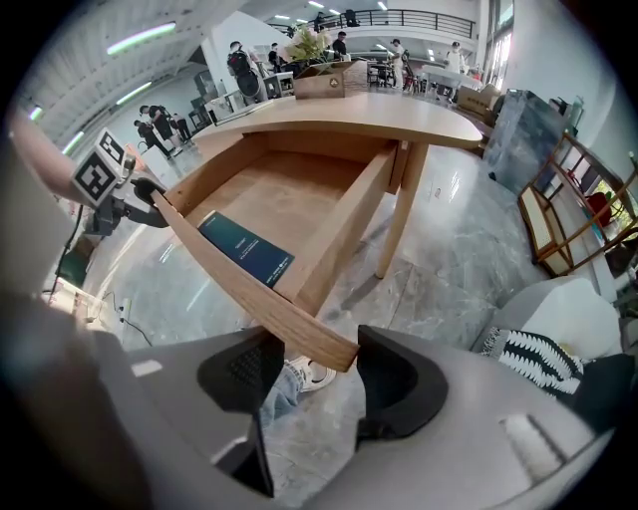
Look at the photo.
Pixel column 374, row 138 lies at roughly 21.5 cm from the camera.
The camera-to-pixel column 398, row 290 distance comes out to 46.6 cm.
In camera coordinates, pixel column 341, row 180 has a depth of 20.0 cm.
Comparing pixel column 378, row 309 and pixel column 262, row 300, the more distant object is pixel column 378, row 309.
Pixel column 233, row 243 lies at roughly 14.6 cm from the camera.
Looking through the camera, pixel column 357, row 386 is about 33.8 cm away.
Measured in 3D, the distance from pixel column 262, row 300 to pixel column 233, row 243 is 9.8 cm.
